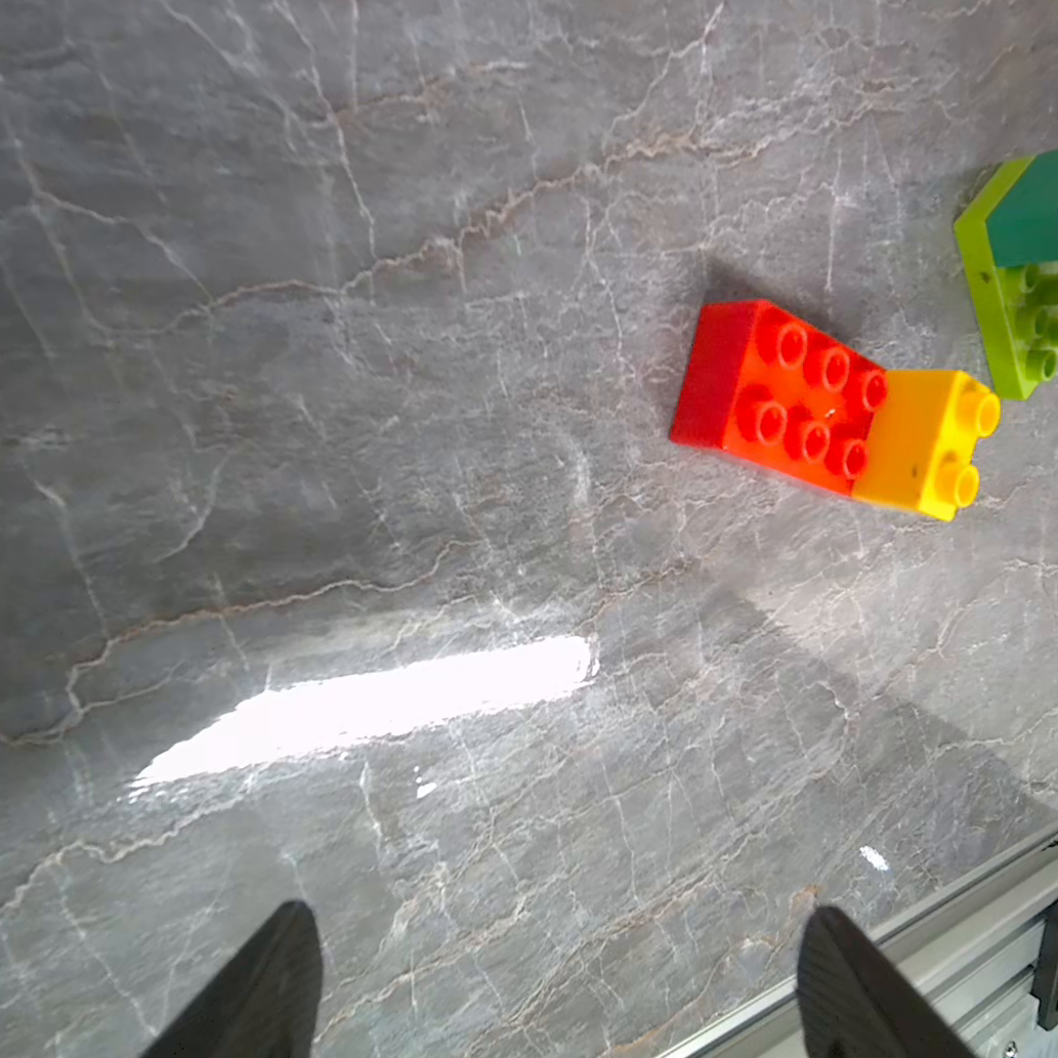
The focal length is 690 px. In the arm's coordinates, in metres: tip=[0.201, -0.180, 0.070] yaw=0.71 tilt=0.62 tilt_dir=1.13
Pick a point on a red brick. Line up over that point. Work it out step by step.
Red brick: at (773, 394)
Where the gripper would land: (393, 753)
Error right in the image ≈ 0.086 m
Error up in the image ≈ 0.070 m
Image right, in the arm's axes = (cos(yaw), sin(yaw)) = (cos(0.71), sin(0.71)) = (0.758, 0.652)
Image up, in the arm's axes = (-sin(yaw), cos(yaw)) = (-0.652, 0.758)
Move = error right × image right + error up × image up = 0.086 × (0.758, 0.652) + 0.070 × (-0.652, 0.758) = (0.020, 0.109) m
New position = tip + move = (0.201, -0.180) + (0.020, 0.109) = (0.221, -0.071) m
Length of the move = √(0.020² + 0.109²) = 0.111 m
Lined up before the move (within 0.02 m)? 0.111 ≥ 0.02, so no
